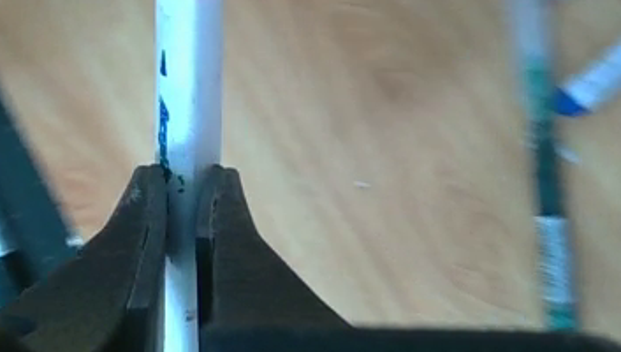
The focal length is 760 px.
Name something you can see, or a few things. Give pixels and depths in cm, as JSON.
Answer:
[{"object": "white marker", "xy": [192, 81], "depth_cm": 13.6}]

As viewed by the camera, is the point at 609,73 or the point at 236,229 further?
the point at 609,73

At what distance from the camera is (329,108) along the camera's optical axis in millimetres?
317

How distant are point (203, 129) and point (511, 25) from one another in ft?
0.600

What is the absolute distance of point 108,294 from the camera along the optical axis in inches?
3.24

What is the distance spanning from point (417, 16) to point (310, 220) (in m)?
0.095

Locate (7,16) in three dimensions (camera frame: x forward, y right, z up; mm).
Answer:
(378, -160, 84)

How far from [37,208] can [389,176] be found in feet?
0.609

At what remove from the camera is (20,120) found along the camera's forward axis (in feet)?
1.247

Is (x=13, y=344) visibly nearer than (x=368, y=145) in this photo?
Yes

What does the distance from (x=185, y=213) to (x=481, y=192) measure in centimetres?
20.2

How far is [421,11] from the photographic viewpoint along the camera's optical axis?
0.979ft

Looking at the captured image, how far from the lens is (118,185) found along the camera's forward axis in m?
0.361

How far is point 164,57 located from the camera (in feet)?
0.448

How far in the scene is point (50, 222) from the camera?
378mm

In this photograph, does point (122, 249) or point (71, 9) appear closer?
point (122, 249)

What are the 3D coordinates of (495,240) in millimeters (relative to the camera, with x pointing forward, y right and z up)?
(298, 68, -23)

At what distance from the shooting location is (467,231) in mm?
302
